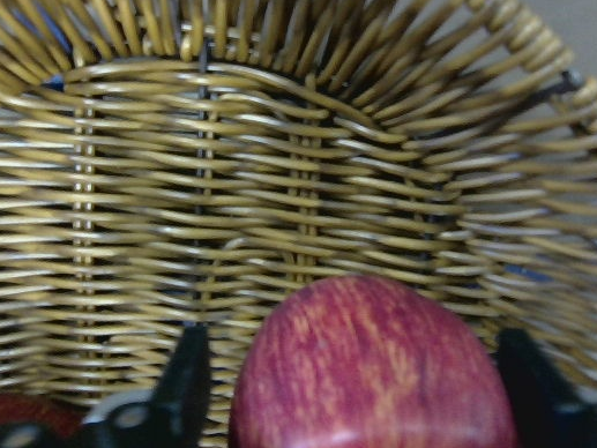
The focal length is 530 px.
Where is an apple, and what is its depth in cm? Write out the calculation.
Position in the image: (358, 364)
Opposite edges: (244, 363), (492, 363)
Apparent span = 492 - 244 = 248 px
Physical span: about 5.1 cm
Distance = focal length * physical span / apparent span = 530 * 5.1 / 248 = 10.9 cm
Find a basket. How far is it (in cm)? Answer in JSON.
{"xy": [211, 104], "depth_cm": 14.2}
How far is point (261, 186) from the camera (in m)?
0.150
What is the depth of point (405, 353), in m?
0.102
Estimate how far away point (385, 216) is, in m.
0.153
